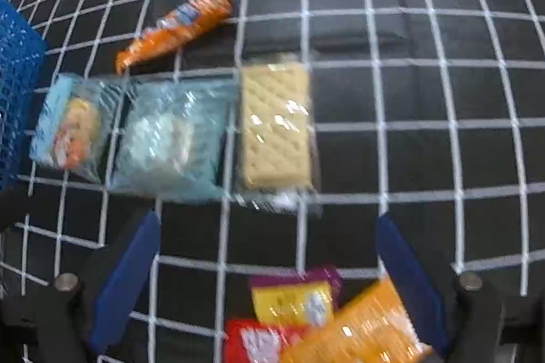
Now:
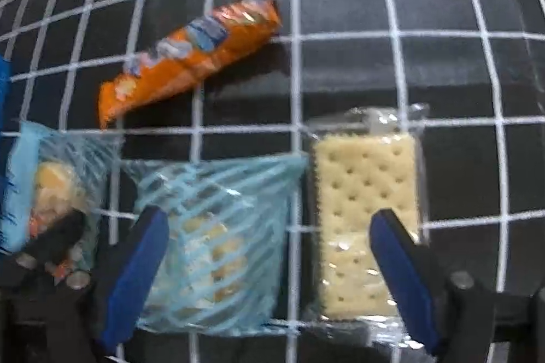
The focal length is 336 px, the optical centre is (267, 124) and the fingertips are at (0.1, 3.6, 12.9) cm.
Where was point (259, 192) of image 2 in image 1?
[208, 99]
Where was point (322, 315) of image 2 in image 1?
[244, 183]
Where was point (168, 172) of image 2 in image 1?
[154, 88]
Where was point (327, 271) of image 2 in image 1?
[246, 146]
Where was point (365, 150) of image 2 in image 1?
[270, 71]
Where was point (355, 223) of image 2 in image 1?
[262, 114]
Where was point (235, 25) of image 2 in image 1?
[203, 8]
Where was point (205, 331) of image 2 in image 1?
[166, 194]
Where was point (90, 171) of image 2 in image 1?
[105, 99]
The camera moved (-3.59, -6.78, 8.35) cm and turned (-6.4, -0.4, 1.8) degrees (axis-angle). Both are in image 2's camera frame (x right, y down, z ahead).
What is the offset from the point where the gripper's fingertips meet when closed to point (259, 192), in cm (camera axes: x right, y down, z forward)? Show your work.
In image 1: (208, 99)
Lens distortion: small
Corrected for the turn = (208, 99) rotated by (6.4, 0.4, -1.8) degrees = (208, 63)
Shift in y = 63 - 192 = -129 px
Pixels from centre = 63 - 124 = -61 px
Depth = (focal length × move down - pixels from centre × move ahead) / shift = (336 × (-6.78) - (-61) × 8.35) / (-129) = (-2278.08 - (-509.35)) / (-129) = -1768.73 / (-129) = 13.7 cm
Right of the camera = (x - centre x) × depth / focal length = (259 - 267) × 13.7 / 336 = -0.3 cm
Down from the camera = (y - centre y) × depth / focal length = (192 - 124) × 13.7 / 336 = 2.8 cm
Offset = (right, down, depth) - fingertips = (-0.3, 2.8, 13.7) - (0.1, 3.6, 12.9) = (-0.4, -0.8, 0.8) cm
Would the fingertips close on that exact spot? maybe
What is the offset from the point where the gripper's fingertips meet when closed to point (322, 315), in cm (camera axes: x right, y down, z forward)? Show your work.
In image 1: (244, 183)
Lens distortion: too large to triangulate
Estimated depth ≈ 12.6 cm
Right of the camera ≈ 2.4 cm
Down from the camera ≈ 8.2 cm
Offset = (right, down, depth) - fingertips = (2.4, 8.2, 12.6) - (0.1, 3.6, 12.9) = (2.3, 4.6, -0.3) cm
Would the fingertips close on that exact spot? no
